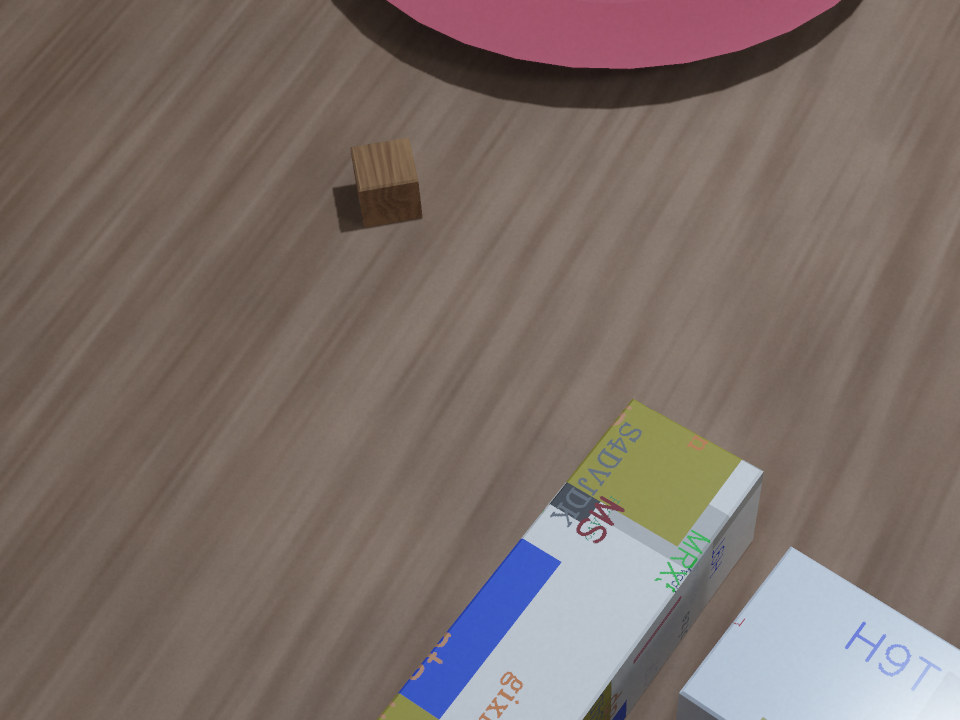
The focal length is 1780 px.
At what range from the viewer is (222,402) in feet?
1.86

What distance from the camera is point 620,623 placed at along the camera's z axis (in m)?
0.47

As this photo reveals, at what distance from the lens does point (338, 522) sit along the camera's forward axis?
541 millimetres

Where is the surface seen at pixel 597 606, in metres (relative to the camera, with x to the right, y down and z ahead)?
(0.031, 0.066, 0.476)

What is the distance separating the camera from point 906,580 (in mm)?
521

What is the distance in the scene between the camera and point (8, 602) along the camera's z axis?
1.742ft

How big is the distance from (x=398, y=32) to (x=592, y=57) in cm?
8.1

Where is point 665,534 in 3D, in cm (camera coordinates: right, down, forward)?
(5.1, 4.8, 48.7)

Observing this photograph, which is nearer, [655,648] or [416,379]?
[655,648]

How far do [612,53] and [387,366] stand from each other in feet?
0.47

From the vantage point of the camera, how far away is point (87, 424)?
0.57 m

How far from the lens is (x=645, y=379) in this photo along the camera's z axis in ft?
1.86

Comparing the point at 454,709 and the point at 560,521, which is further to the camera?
the point at 560,521

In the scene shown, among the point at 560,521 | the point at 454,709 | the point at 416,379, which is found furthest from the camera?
the point at 416,379

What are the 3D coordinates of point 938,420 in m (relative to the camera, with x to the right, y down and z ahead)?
(0.142, 0.019, 0.552)

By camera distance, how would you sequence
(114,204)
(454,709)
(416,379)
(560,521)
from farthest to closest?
(114,204) > (416,379) > (560,521) > (454,709)

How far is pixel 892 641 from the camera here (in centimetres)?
45.2

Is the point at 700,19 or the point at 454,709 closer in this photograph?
the point at 454,709

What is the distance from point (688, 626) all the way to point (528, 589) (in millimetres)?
59

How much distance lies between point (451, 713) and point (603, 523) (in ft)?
0.23

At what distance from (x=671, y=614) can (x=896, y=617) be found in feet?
0.20

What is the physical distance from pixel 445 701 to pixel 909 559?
0.15 m

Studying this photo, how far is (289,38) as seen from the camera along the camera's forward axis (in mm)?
661
